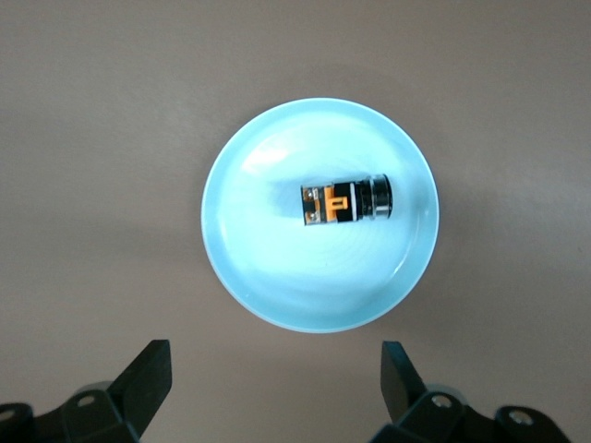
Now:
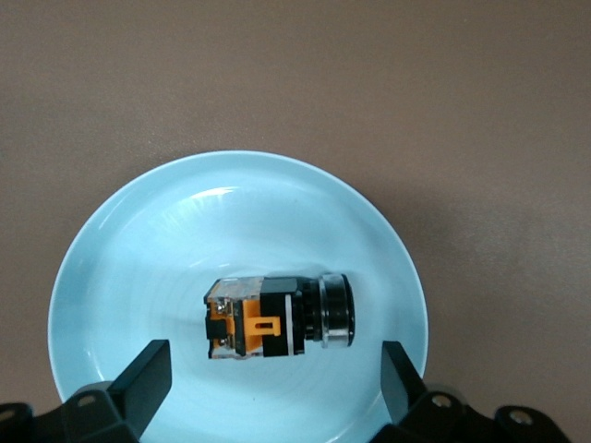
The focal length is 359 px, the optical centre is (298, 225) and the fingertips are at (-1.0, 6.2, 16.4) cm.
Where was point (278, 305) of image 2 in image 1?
[345, 190]
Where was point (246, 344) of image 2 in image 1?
[327, 215]
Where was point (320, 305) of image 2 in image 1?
[371, 192]
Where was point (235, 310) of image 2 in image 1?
[319, 194]
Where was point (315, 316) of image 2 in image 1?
[368, 197]
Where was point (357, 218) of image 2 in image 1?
[391, 138]
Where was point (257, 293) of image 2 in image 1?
[331, 184]
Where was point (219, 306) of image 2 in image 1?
[309, 193]
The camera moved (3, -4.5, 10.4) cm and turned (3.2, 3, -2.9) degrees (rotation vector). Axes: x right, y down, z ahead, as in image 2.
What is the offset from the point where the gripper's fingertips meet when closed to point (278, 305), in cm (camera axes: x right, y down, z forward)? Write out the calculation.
Same point in image 1: (345, 190)
Lens distortion: small
Without the rotation = (345, 190) rotated by (-3.2, -3, 2.9) degrees = (327, 212)
Shift in y = 212 - 305 = -93 px
Pixels from centre = 212 - 225 = -13 px
Depth = (focal length * move down - pixels from centre * move ahead) / shift = (359 * (-4.5) - (-13) * 10.4) / (-93) = (-1615.5 - (-135.2)) / (-93) = -1480.3 / (-93) = 15.9 cm
Right of the camera = (x - centre x) * depth / focal length = (278 - 298) * 15.9 / 359 = -0.9 cm
Down from the camera = (y - centre y) * depth / focal length = (305 - 225) * 15.9 / 359 = 3.5 cm
Offset = (right, down, depth) - fingertips = (-0.9, 3.5, 15.9) - (-1.0, 6.2, 16.4) = (0.1, -2.7, -0.5) cm
Would the fingertips close on that exact spot? no
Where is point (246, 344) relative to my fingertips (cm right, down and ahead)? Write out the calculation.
Same point in image 1: (327, 215)
Lens distortion: small
Without the rotation = (327, 215) rotated by (-3.2, -3, 2.9) degrees = (308, 236)
Shift in y = 236 - 344 = -108 px
Pixels from centre = 236 - 225 = 11 px
Depth = (focal length * move down - pixels from centre * move ahead) / shift = (359 * (-4.5) - 11 * 10.4) / (-108) = (-1615.5 - 114.4) / (-108) = -1729.9 / (-108) = 16.0 cm
Right of the camera = (x - centre x) * depth / focal length = (246 - 298) * 16.0 / 359 = -2.3 cm
Down from the camera = (y - centre y) * depth / focal length = (344 - 225) * 16.0 / 359 = 5.3 cm
Offset = (right, down, depth) - fingertips = (-2.3, 5.3, 16.0) - (-1.0, 6.2, 16.4) = (-1.3, -0.9, -0.4) cm
Would the fingertips close on that exact spot? yes
